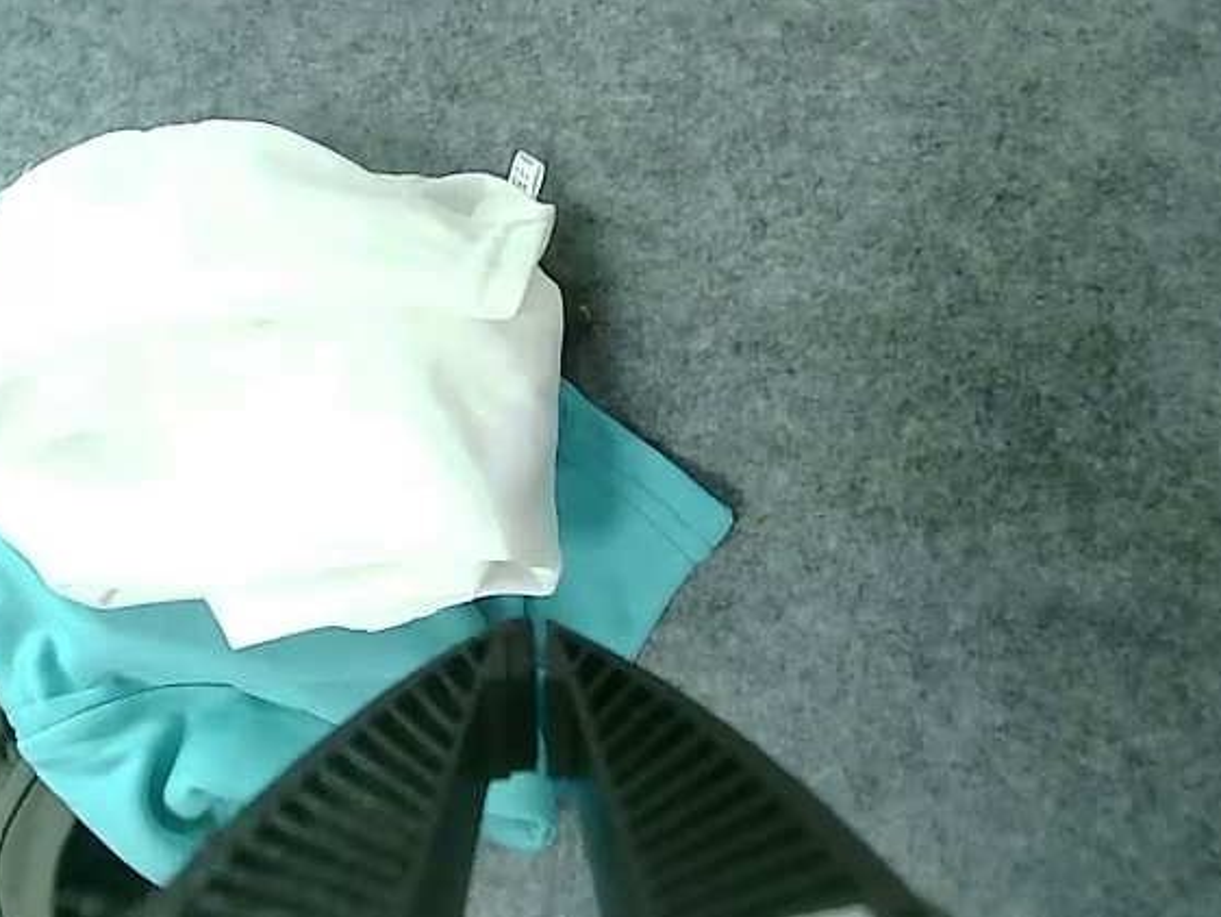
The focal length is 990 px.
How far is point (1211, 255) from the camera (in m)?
0.26
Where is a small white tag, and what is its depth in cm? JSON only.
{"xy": [529, 170], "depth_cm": 27.5}
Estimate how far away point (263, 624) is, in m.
0.22
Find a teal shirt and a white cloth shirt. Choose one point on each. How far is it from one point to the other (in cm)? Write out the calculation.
Teal shirt: at (150, 724), depth ≈ 24.1 cm
White cloth shirt: at (242, 370), depth ≈ 22.0 cm
Offset in the image plane ≈ 8.9 cm
Depth offset = 24.1 - 22.0 = 2.1 cm
Straight-line distance = √(offset in the image plane² + depth offset²) = √(8.9² + 2.1²) = 9.1 cm
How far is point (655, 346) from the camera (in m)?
0.28
